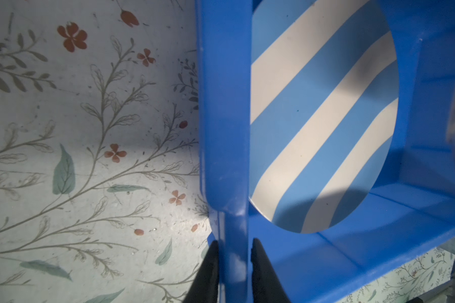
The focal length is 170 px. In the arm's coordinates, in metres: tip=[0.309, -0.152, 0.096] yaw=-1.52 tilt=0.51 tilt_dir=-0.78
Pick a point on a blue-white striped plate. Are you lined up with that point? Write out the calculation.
Blue-white striped plate: at (324, 68)
Spot straight below the gripper: (233, 250)
Gap right in the picture ≈ 0.095 m
Gap up in the picture ≈ 0.108 m
Picture right, in the arm's axes = (cos(yaw), sin(yaw)) = (cos(-1.52), sin(-1.52)) = (0.051, -0.999)
Picture up, in the arm's axes = (-sin(yaw), cos(yaw)) = (0.999, 0.051)
Move = gap right * picture right + gap up * picture up = 0.095 * (0.051, -0.999) + 0.108 * (0.999, 0.051) = (0.113, -0.089) m
Target = tip + move = (0.309, -0.152) + (0.113, -0.089) = (0.422, -0.241) m
Distance to move = sqrt(0.113^2 + (-0.089)^2) = 0.144 m
Lined up (within 0.02 m)? 0.144 >= 0.02, so no
